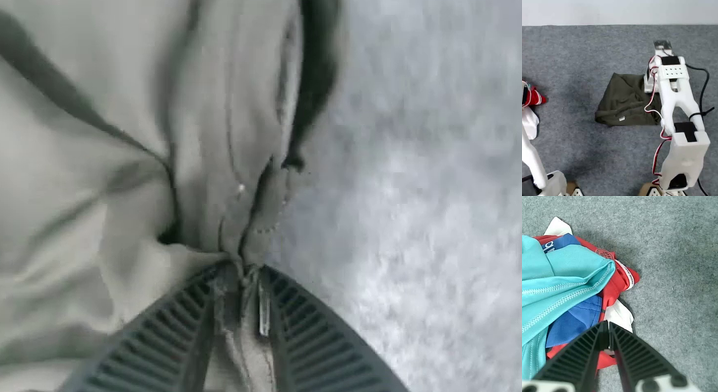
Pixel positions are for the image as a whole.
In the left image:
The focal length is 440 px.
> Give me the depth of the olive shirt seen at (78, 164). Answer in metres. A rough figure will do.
0.14
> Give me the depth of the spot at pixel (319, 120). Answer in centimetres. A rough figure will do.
14
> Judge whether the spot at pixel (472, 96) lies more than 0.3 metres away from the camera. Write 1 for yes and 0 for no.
0
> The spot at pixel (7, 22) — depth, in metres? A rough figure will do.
0.14
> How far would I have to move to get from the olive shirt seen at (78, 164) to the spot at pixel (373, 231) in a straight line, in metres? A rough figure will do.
0.10
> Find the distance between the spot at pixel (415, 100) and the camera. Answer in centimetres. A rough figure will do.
15
